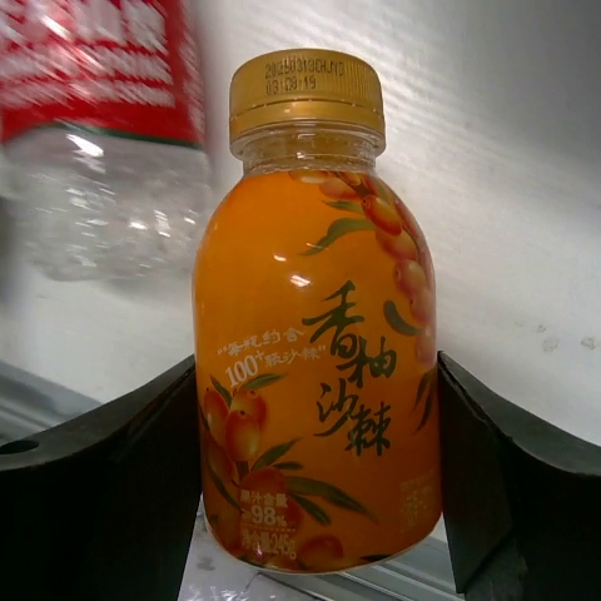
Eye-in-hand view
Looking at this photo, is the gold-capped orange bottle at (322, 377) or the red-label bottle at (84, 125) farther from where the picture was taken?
The red-label bottle
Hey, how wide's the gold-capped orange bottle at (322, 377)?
5.6 cm
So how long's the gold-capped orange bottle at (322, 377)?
11.2 cm
